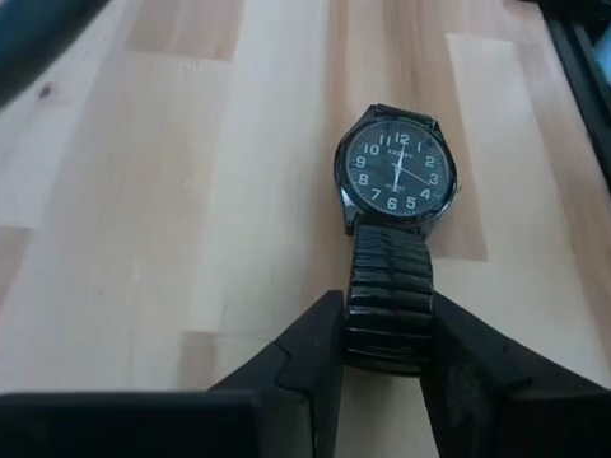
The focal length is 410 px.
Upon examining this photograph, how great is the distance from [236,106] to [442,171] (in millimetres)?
74

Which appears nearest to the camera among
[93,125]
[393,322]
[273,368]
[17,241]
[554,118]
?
[273,368]

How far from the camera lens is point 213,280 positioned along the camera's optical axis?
0.374 ft

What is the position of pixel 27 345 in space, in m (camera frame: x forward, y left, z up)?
(0.103, 0.066, -0.028)

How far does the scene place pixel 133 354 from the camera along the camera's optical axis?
0.103 meters

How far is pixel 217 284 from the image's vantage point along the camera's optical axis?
0.114 m

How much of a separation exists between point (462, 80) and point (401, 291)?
0.367ft

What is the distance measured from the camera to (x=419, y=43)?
0.562ft

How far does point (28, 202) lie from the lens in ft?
0.396

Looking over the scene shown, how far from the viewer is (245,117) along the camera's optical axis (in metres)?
0.143

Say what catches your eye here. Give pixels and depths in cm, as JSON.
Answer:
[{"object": "watch", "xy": [397, 169], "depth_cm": 11.6}]

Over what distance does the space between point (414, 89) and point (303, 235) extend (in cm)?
7.9

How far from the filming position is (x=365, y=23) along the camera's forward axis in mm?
174

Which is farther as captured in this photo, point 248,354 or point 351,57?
point 351,57

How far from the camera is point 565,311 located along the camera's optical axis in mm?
118

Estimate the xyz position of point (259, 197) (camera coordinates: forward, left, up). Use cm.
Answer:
(12.8, 1.4, 0.9)

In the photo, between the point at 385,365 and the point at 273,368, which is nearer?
the point at 273,368

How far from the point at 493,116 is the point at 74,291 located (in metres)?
0.152
